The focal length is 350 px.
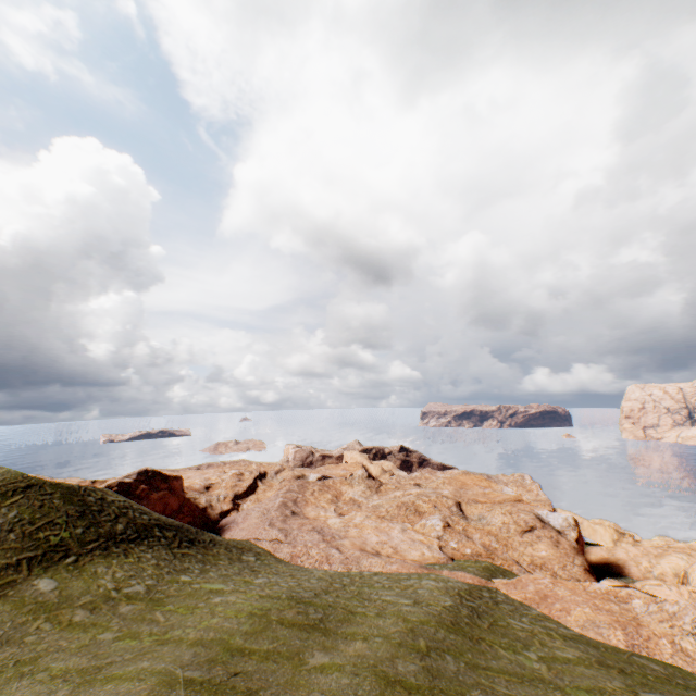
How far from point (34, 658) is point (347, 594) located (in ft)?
49.5

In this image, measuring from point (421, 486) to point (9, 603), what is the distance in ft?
172

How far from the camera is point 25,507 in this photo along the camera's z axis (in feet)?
71.1

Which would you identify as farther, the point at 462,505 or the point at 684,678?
the point at 462,505

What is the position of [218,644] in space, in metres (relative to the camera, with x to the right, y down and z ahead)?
(-5.08, 11.58, 13.59)

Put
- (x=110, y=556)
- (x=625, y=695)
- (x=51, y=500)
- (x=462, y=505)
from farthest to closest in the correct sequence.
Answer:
(x=462, y=505) > (x=51, y=500) > (x=110, y=556) > (x=625, y=695)

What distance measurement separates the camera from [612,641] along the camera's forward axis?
59.6 feet

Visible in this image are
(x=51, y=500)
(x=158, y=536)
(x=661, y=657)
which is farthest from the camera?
(x=158, y=536)

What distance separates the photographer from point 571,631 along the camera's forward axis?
1930cm

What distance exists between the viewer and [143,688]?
9.98 meters

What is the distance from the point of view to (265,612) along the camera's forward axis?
1680cm

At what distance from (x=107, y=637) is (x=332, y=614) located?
973cm

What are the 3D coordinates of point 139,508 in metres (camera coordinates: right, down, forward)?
(-16.86, 12.99, 28.17)

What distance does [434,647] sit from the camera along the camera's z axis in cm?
1455

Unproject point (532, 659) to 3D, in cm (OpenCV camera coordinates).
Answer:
(803, 1357, 1516)

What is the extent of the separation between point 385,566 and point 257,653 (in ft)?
60.1

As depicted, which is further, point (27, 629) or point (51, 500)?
point (51, 500)

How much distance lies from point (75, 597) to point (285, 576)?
41.6 ft

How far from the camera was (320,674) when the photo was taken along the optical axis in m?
11.8

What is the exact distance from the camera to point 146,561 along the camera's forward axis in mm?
22078

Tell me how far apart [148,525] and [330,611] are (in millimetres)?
16297

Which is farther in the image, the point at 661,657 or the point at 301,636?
the point at 661,657

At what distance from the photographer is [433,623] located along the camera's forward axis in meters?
17.0
